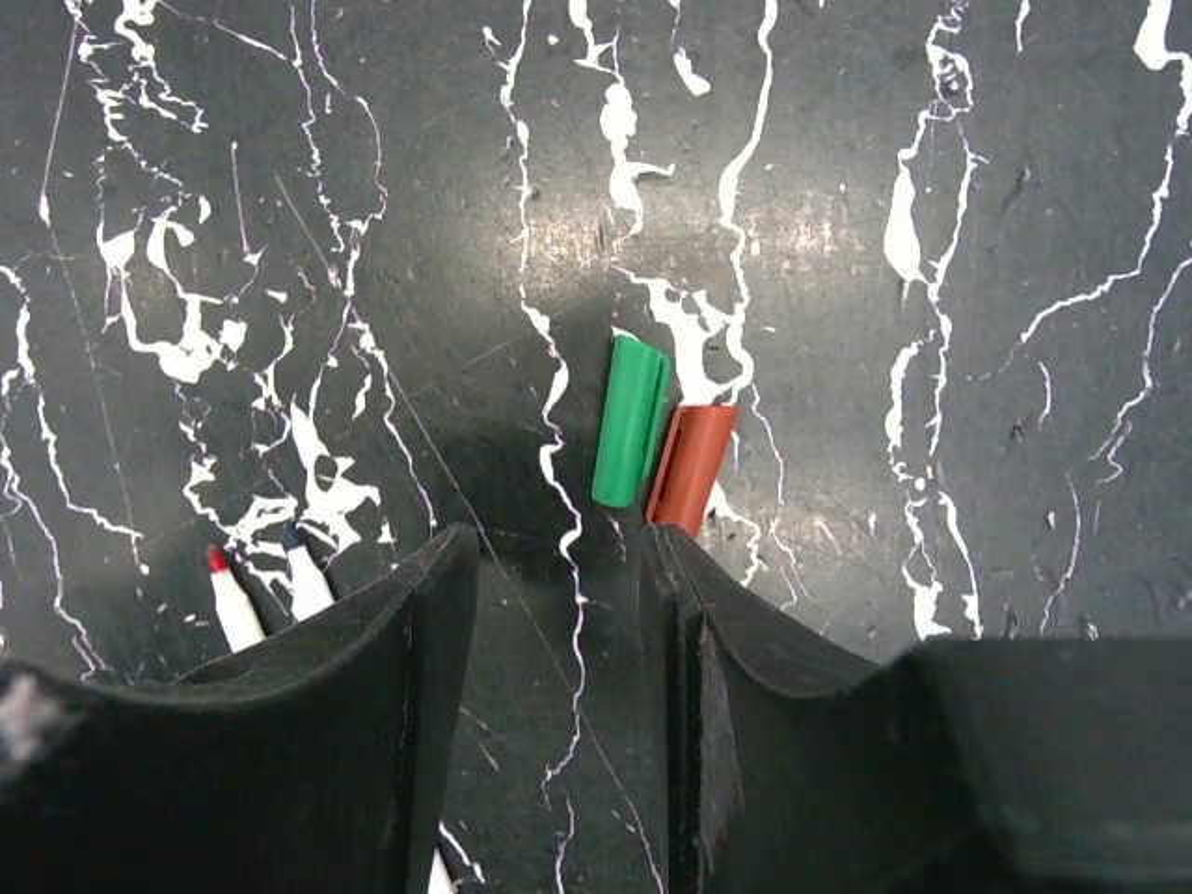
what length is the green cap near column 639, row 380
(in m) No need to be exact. 0.04 m
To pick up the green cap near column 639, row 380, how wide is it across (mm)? 15 mm
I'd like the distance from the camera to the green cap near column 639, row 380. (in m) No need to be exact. 0.18 m
